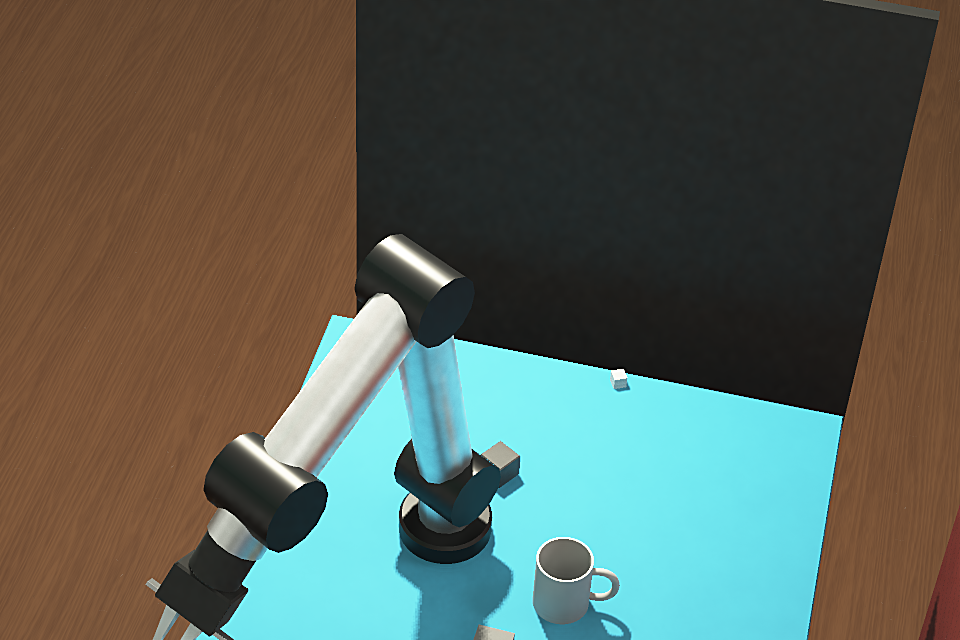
* **the mug width:** 0.10 m.
